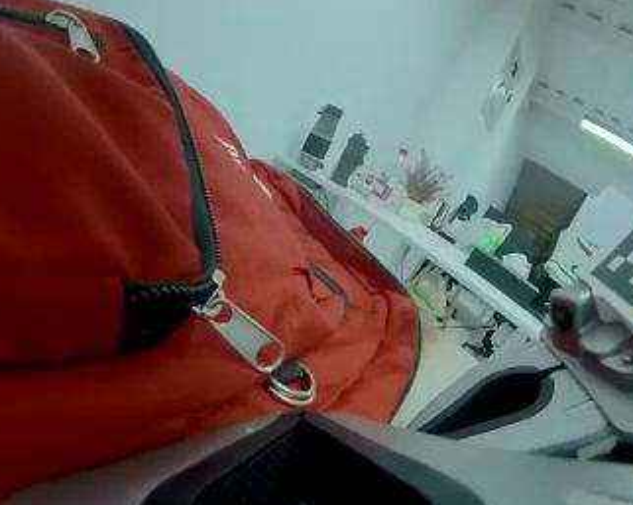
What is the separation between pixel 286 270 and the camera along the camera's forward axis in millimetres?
141

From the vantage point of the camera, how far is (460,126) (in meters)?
1.667

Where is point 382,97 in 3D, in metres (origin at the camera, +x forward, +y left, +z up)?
(1.351, -0.323, 0.748)

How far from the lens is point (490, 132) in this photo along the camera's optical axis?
2050mm

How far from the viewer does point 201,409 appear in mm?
76

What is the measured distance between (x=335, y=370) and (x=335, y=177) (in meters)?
0.980

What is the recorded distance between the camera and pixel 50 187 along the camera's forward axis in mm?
49

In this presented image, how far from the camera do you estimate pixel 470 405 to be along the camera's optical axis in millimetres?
149

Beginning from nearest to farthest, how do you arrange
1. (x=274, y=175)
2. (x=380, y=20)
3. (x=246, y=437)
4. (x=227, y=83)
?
(x=246, y=437) → (x=274, y=175) → (x=227, y=83) → (x=380, y=20)

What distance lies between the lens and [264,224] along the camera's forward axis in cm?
15.0

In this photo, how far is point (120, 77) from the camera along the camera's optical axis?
0.298 feet

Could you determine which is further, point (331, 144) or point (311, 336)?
point (331, 144)

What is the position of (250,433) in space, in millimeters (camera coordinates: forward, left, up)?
(88, 21, -61)

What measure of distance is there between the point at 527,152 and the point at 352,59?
3.693m

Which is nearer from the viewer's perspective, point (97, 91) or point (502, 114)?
point (97, 91)

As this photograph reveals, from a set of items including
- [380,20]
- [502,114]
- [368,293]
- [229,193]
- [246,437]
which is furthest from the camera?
[502,114]

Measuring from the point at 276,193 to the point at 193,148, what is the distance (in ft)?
0.812

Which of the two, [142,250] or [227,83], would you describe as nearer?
[142,250]

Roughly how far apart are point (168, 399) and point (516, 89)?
109.03 inches

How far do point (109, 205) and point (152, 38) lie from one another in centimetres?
85.2

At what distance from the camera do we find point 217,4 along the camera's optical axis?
66.3 cm

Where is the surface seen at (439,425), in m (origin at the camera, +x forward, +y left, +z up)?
(0.143, -0.069, -0.093)

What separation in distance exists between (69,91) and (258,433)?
12.1 cm
